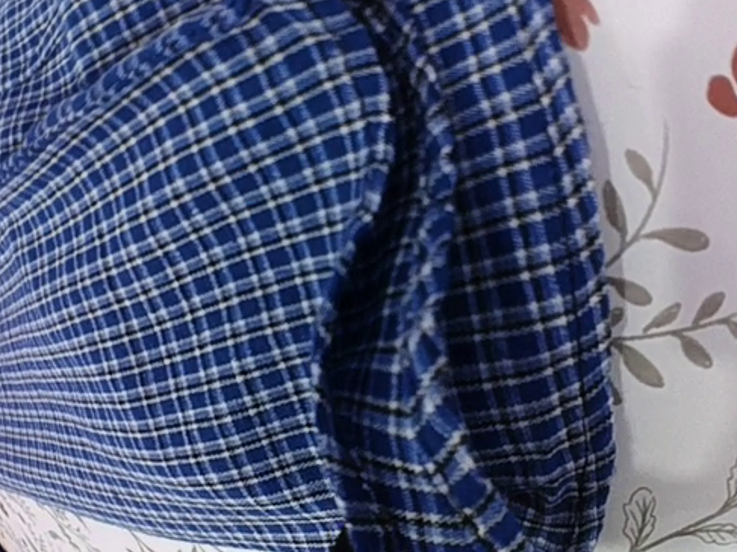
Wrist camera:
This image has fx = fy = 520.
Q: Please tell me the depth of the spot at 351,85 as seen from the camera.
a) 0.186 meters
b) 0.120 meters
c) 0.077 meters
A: c
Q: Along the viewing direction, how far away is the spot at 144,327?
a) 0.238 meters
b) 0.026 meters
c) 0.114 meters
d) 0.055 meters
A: c
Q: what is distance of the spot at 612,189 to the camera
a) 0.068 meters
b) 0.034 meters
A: a
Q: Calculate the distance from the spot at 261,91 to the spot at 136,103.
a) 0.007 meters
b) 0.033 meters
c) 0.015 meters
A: b
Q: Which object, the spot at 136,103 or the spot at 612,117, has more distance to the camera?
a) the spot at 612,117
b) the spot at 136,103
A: b
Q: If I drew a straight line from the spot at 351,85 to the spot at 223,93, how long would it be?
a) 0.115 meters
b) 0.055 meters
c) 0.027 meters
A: c
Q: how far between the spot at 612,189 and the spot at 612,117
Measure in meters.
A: 0.011 meters
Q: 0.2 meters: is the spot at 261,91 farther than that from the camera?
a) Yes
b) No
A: b
